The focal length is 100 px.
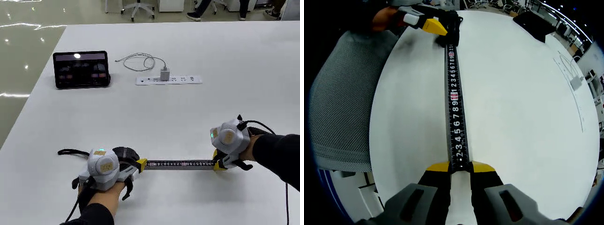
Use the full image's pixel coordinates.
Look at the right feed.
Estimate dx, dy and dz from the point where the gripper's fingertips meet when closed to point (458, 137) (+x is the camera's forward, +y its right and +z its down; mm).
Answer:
(-5, -3, -35)

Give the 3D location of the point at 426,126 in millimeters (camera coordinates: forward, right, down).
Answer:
(142, -46, 16)

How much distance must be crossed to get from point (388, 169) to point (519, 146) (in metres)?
0.222

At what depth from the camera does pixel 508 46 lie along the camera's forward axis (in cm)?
19.7

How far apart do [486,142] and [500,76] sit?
4.83 inches

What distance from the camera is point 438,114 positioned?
14.7 centimetres

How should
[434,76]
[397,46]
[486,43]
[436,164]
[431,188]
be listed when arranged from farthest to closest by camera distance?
[397,46], [486,43], [434,76], [436,164], [431,188]

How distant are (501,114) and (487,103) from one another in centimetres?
2.8

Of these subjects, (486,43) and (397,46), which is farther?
(397,46)

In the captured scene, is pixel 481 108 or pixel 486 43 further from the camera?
pixel 486 43

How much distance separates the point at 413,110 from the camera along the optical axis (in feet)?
0.492

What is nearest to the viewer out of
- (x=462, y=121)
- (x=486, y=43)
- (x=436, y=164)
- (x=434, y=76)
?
(x=436, y=164)

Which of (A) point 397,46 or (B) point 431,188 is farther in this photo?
(A) point 397,46

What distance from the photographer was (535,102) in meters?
0.149

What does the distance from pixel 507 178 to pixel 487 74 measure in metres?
0.180

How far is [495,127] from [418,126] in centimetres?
11.5

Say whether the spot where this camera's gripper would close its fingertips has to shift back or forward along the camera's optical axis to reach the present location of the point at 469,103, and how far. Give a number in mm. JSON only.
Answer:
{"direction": "forward", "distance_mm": 25}

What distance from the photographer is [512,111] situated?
145 mm

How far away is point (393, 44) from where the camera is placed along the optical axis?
0.776 feet

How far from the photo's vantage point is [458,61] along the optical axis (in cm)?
16.2

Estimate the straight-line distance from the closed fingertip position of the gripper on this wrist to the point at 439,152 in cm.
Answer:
3.2

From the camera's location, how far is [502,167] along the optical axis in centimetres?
12.1

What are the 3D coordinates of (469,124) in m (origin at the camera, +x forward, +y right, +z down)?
(0.141, 0.017, 0.014)

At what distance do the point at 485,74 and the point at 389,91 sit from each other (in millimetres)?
193

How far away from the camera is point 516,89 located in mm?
156

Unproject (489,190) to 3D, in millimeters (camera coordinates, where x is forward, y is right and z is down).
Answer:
(52, 22, 52)

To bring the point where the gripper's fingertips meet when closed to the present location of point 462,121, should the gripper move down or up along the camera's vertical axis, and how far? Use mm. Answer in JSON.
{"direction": "up", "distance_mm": 54}
